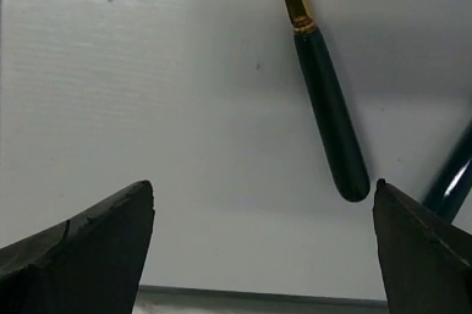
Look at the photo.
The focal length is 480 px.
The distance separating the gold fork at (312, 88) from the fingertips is 55 millimetres.
